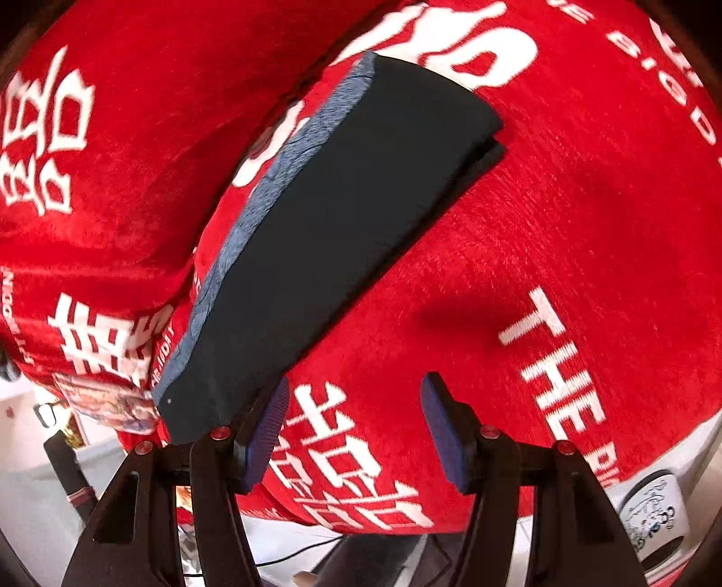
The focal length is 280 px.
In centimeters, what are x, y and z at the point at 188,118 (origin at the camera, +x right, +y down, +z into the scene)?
(-16.5, -18.9, 19.1)

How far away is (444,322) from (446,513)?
0.193m

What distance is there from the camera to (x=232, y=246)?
28.0 cm

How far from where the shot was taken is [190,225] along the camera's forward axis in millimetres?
346

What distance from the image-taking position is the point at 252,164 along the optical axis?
0.291 metres

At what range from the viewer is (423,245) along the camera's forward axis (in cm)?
18.1

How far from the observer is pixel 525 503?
0.159 meters

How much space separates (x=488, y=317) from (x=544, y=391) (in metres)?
0.064

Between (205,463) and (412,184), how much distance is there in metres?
0.183

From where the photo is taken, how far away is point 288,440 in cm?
29.1

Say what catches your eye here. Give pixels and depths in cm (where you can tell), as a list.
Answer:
- cushion [108, 402]
- pants [343, 235]: 20.7 cm

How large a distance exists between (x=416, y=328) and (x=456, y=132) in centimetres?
13.5

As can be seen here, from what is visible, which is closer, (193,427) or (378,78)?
(378,78)

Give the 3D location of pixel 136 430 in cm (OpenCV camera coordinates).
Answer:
(-76.4, 42.7, 67.4)

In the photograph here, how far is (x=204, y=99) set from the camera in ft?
0.597

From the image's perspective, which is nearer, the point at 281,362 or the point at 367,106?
the point at 367,106

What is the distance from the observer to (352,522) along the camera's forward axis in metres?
0.282

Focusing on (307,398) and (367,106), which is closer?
(367,106)
